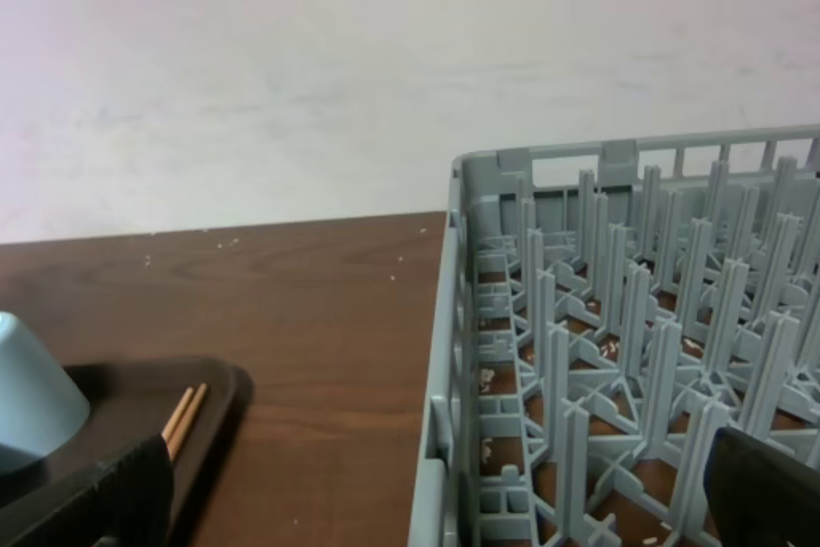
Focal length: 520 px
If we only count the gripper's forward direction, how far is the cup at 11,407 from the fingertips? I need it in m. 0.17 metres
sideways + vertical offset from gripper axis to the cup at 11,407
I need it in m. Left: 0.26 metres / down: 0.12 metres
